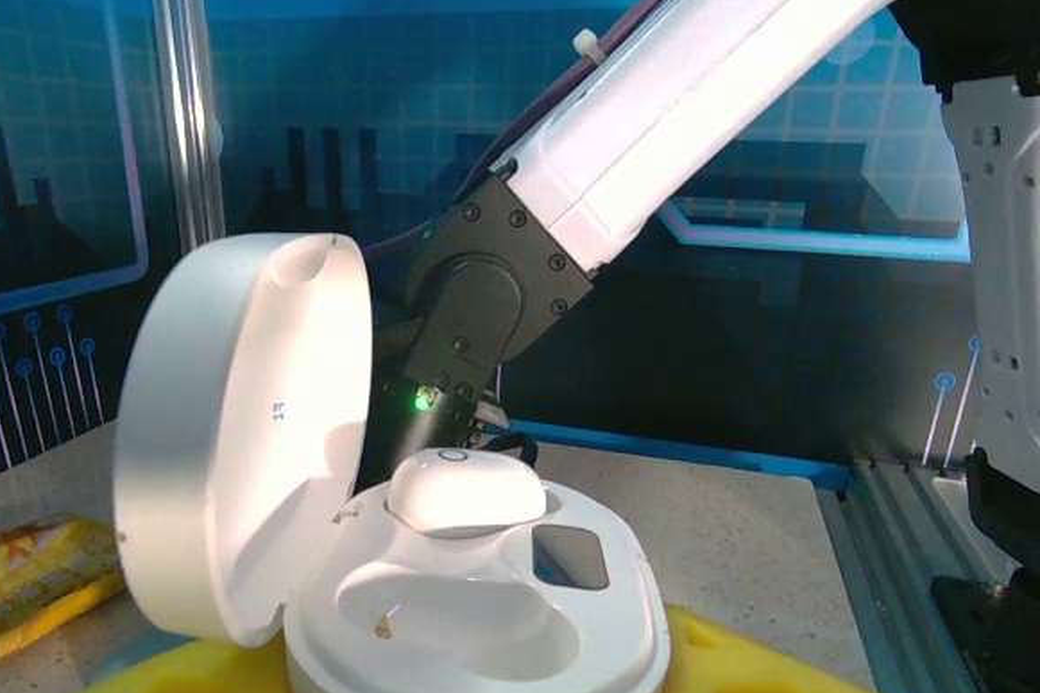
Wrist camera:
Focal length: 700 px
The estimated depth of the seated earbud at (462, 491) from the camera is 3.4 inches.
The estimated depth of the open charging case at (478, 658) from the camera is 2.8 inches.
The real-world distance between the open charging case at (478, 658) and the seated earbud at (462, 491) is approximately 0.9 inches.
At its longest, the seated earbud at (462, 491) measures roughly 0.8 inches.
